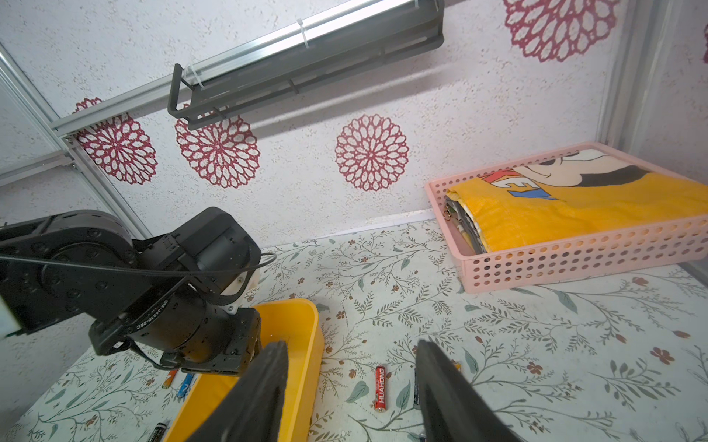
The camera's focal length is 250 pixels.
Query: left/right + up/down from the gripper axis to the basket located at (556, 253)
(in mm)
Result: In gripper coordinates, pointing the fingers straight at the basket located at (556, 253) calls for a shift of 286 mm right and 110 mm down.
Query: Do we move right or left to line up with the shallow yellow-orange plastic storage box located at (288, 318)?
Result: It's left for the shallow yellow-orange plastic storage box located at (288, 318).
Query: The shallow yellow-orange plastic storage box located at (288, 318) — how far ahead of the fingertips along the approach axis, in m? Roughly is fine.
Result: The shallow yellow-orange plastic storage box located at (288, 318): 0.25 m.
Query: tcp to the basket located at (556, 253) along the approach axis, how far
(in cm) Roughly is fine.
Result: Looks like 23 cm.
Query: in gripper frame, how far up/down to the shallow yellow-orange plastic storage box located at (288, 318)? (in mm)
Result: The up/down offset of the shallow yellow-orange plastic storage box located at (288, 318) from the tool axis, in the gripper's own frame, is 250 mm down.
